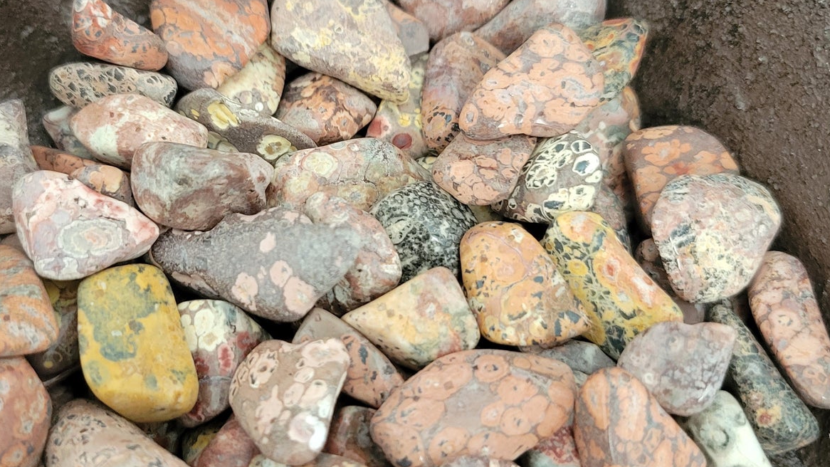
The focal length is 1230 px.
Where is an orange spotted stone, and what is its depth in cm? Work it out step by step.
Position in the image: (473, 411)
Opposite edges: (376, 441), (574, 379)
Size in pixels = √((574 - 376)² + (441 - 379)²) = 207 px
Real size ≈ 3.0 cm
Distance from the camera = focal length × real size / size in pixels = 1230 × 3.0 / 207 = 17.8 cm
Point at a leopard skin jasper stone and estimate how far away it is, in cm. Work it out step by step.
Position in the image: (259, 261)
Opposite edges: (152, 255), (352, 261)
Size in pixels = √((352 - 152)² + (261 - 255)²) = 200 px
Real size ≈ 3.0 cm
Distance from the camera = focal length × real size / size in pixels = 1230 × 3.0 / 200 = 18.4 cm
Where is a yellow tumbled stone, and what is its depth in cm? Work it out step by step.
Position in the image: (134, 344)
Opposite edges: (109, 268), (160, 419)
Size in pixels = √((160 - 109)² + (419 - 268)²) = 159 px
Real size ≈ 2.3 cm
Distance from the camera = focal length × real size / size in pixels = 1230 × 2.3 / 159 = 17.8 cm
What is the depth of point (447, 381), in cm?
17.5
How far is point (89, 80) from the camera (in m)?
0.204
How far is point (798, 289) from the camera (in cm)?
18.8
